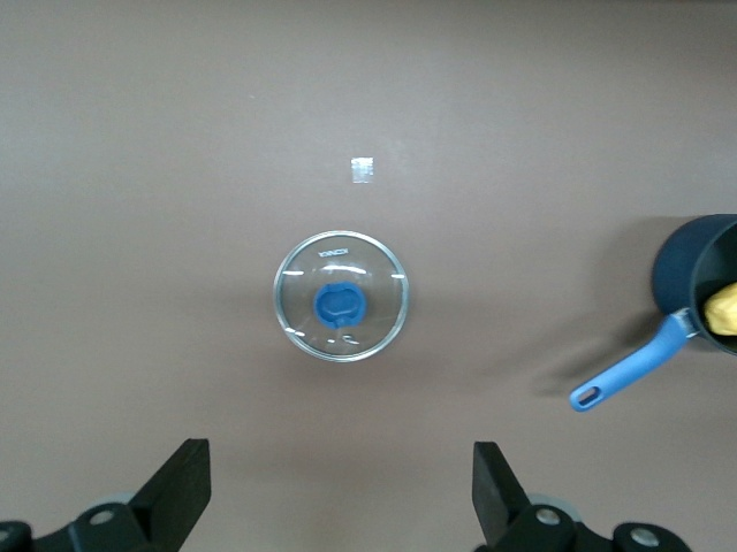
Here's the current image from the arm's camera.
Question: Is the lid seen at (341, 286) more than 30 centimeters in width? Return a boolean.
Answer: False

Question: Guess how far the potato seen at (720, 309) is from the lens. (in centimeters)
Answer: About 51.0 centimeters.

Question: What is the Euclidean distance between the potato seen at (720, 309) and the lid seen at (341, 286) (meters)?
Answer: About 0.438 meters.

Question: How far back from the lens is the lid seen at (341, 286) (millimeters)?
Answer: About 524 millimeters.

